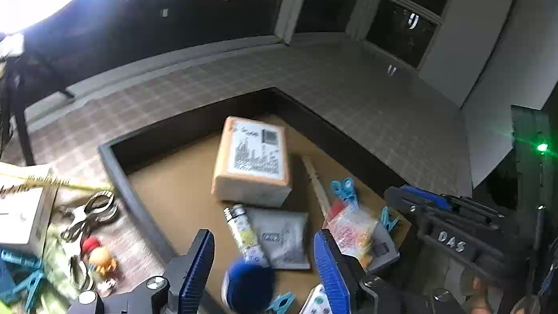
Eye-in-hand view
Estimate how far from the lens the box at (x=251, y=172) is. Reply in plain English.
Its depth is about 26.7 cm.

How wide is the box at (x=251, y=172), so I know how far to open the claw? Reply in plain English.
Probably around 8.3 cm.

